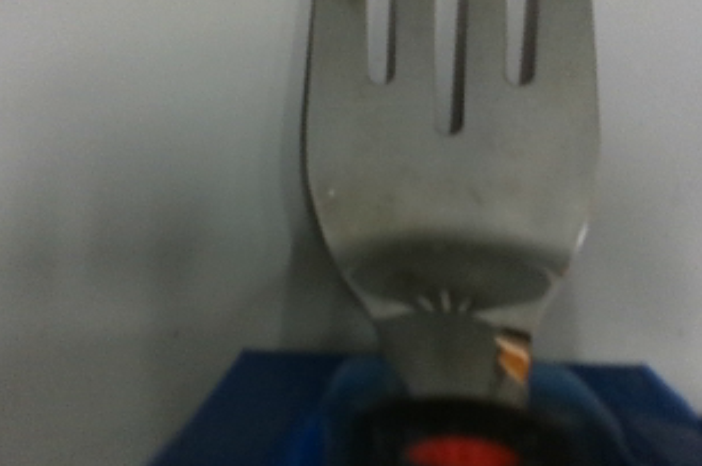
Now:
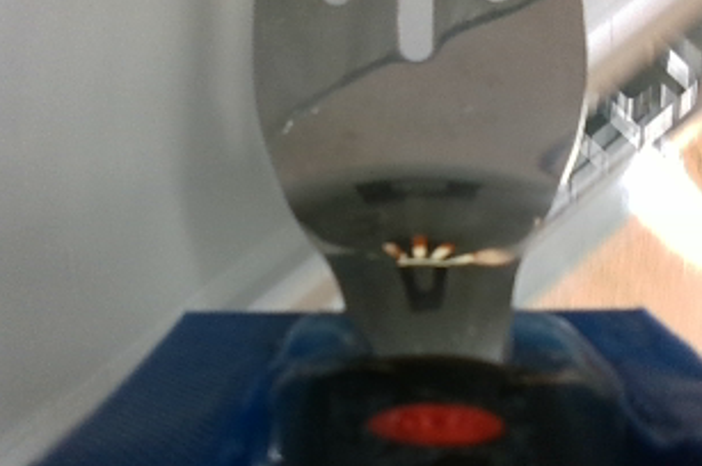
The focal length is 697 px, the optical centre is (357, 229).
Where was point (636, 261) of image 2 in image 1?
out of view
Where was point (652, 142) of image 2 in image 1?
out of view
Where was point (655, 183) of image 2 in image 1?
out of view
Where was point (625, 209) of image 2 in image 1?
out of view
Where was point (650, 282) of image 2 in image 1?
out of view
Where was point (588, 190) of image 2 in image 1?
out of view
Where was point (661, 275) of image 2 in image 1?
out of view
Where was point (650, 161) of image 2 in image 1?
out of view
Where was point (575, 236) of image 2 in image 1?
out of view
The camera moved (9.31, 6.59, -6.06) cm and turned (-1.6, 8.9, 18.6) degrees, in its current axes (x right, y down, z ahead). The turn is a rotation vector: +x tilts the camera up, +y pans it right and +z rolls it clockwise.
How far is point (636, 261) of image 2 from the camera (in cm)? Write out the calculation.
Same point in image 1: out of view, so can't triangulate
Depth ≈ 40.3 cm
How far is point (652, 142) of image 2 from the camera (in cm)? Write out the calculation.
Same point in image 1: out of view, so can't triangulate
Depth ≈ 33.0 cm
